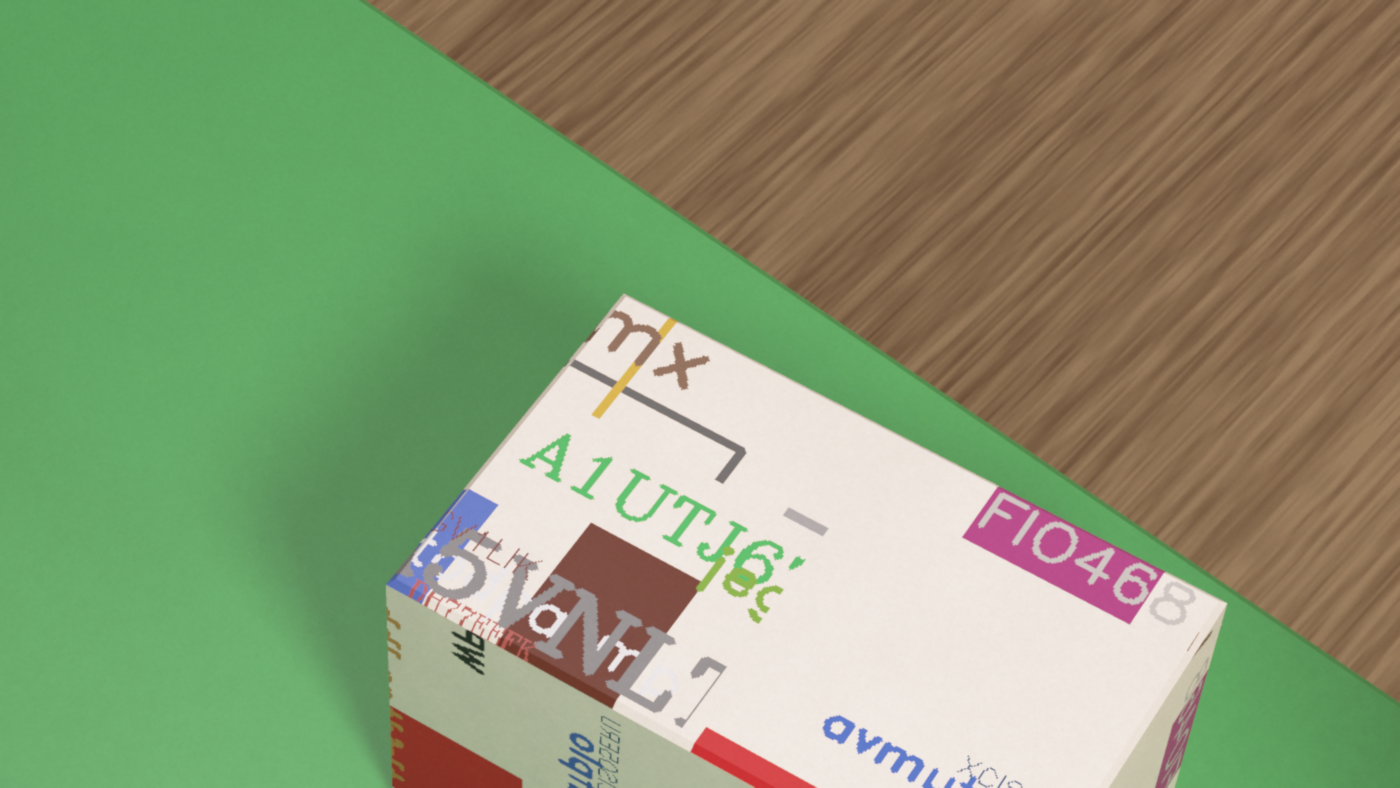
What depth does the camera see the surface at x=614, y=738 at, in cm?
41.6 cm.
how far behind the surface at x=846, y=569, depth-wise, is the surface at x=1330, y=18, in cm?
101.3 cm.
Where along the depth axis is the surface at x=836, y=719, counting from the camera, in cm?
41.2 cm.
